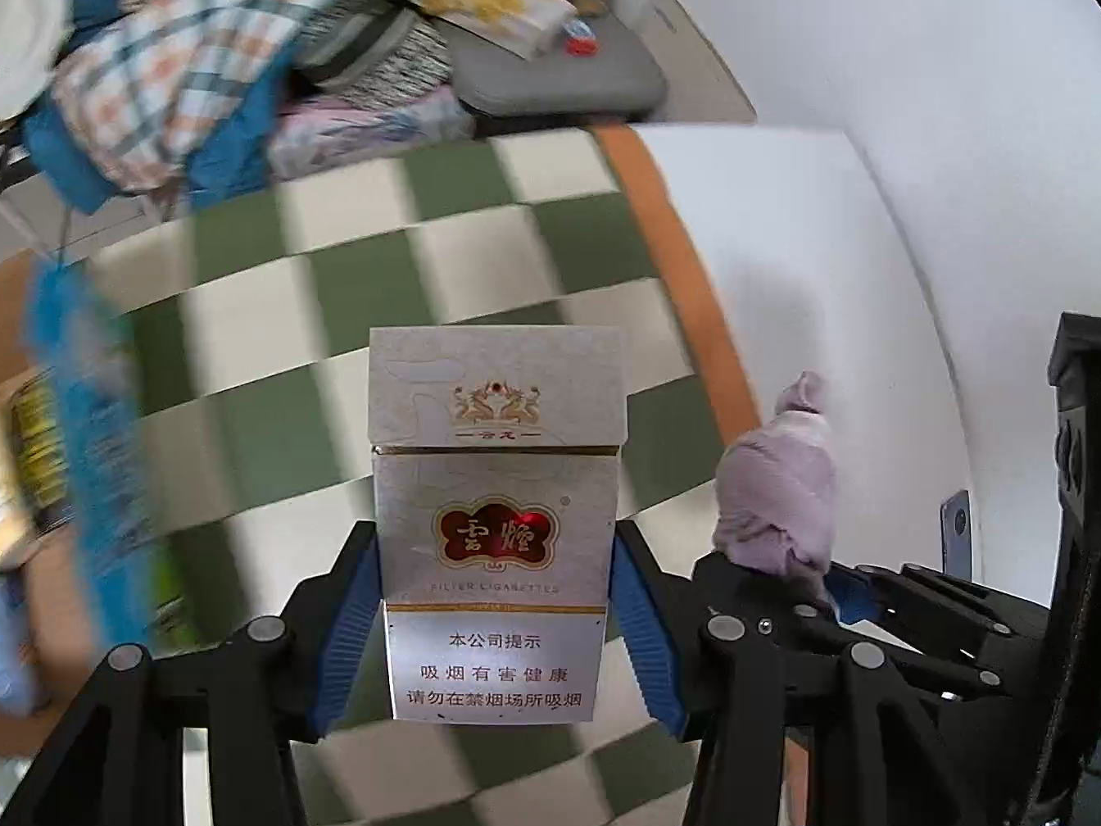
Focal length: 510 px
What's the minimum gripper opening that fits around the cardboard box at (495,428)? No need to be exact.
approx. 2 inches
Please report the distance between the lens and the pale pink cloth. No need to be exact.
approx. 6 inches
Estimate the camera's range to the cardboard box at (495,428). No need to be exact.
approx. 4 inches
Measure how far the pale pink cloth at (777,476) and the cardboard box at (495,428) are from each other. No need to be exact.
approx. 5 inches
